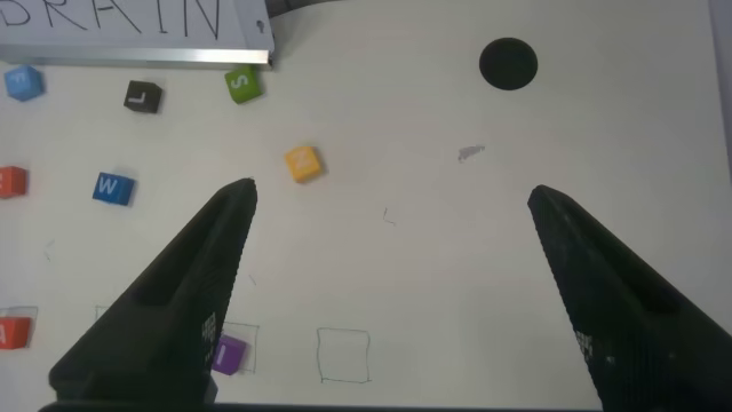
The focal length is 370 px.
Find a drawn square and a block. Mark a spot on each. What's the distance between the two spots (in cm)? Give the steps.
Drawn square: at (344, 343), depth ≈ 35.3 cm
Block: at (24, 80), depth ≈ 41.1 cm
Difference in the image plane ≈ 45.2 cm
Depth difference = 41.1 − 35.3 = 5.8 cm
Straight-line distance = √(difference in the image plane² + depth difference²) = √(45.2² + 5.8²) = 45.6 cm
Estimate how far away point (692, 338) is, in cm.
7.1
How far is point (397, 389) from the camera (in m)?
0.343
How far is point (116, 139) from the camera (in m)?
0.407
